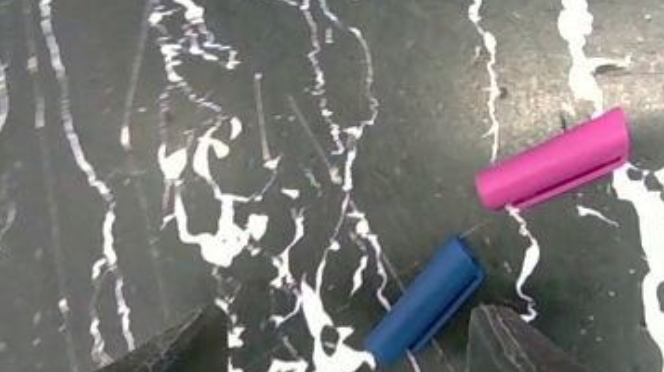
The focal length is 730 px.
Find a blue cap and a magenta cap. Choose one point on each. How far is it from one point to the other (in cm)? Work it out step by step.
Blue cap: pixel (423, 302), depth ~ 20.4 cm
Magenta cap: pixel (553, 159), depth ~ 19.0 cm
Gap in the image plane ~ 5.1 cm
Depth gap = 20.4 - 19.0 = 1.4 cm
Total distance = sqrt(gap in the image plane**2 + depth gap**2) = sqrt(5.1**2 + 1.4**2) = 5.3 cm
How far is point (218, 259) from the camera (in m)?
0.231
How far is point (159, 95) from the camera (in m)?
0.230
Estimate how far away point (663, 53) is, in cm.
18.9
